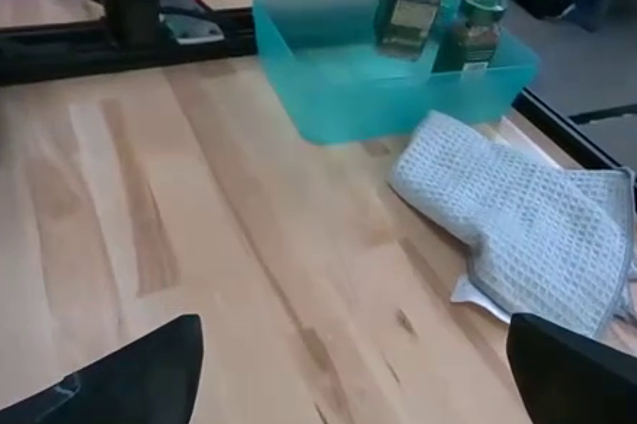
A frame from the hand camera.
[request] Should a centred tool travel towards or away from the right side of the frame to grab the pale grey cloth at [543, 217]?
[reply] towards
[request] Would a gripper nudging the pale grey cloth at [543, 217] straight to the image's closest side edge push it right or left?
[reply] right
